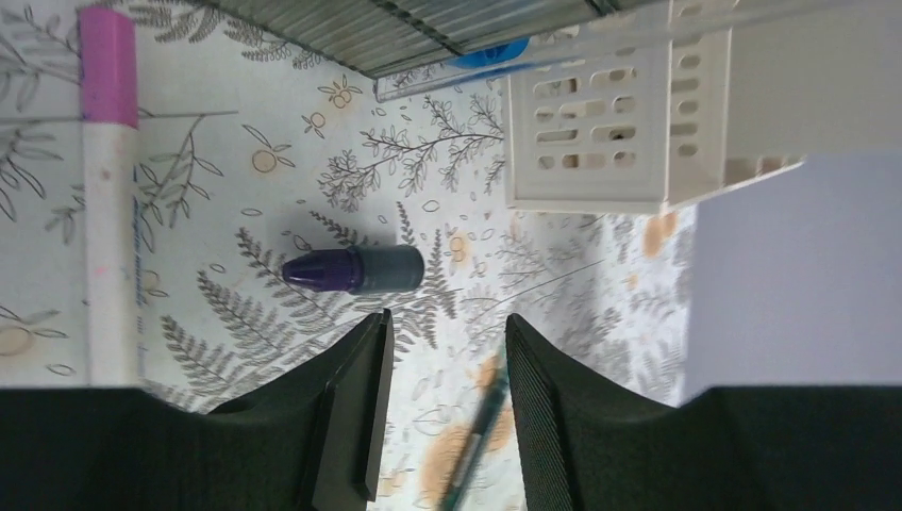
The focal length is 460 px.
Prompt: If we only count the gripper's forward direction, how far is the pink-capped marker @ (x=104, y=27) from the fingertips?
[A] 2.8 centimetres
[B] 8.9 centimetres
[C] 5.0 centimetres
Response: C

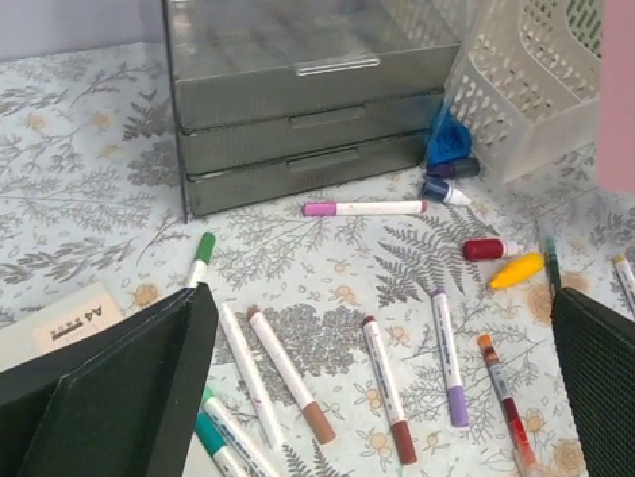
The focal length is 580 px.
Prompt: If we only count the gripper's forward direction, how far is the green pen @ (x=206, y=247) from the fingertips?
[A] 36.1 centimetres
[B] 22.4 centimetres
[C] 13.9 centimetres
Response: B

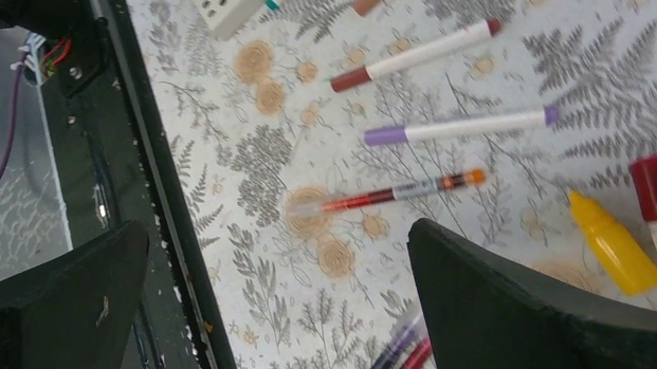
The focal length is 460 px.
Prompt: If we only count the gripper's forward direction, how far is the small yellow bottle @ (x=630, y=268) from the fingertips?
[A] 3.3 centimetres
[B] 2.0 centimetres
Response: A

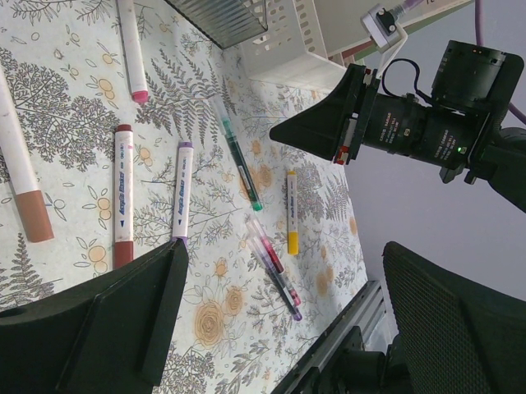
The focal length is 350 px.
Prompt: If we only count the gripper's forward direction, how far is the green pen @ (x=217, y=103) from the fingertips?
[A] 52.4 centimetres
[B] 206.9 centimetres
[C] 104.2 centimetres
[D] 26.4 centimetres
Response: D

